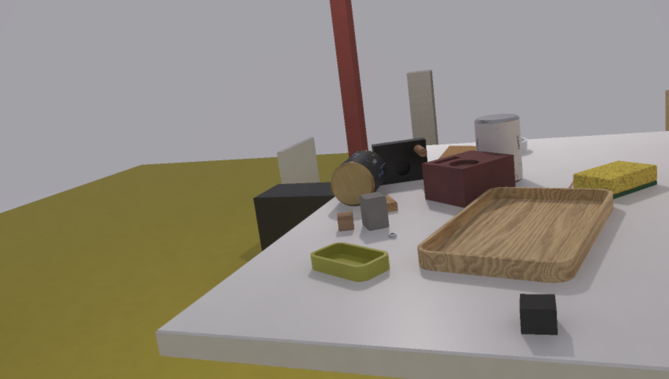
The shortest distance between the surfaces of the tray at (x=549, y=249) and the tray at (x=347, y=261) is 0.03 m.
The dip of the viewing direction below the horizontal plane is 13°.
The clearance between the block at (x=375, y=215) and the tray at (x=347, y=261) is 0.10 m.
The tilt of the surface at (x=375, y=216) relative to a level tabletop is 90°.
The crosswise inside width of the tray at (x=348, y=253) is 0.05 m.
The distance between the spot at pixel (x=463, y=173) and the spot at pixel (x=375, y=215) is 0.15 m.
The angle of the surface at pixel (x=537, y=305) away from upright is 88°.
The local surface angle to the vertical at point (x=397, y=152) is 0°.
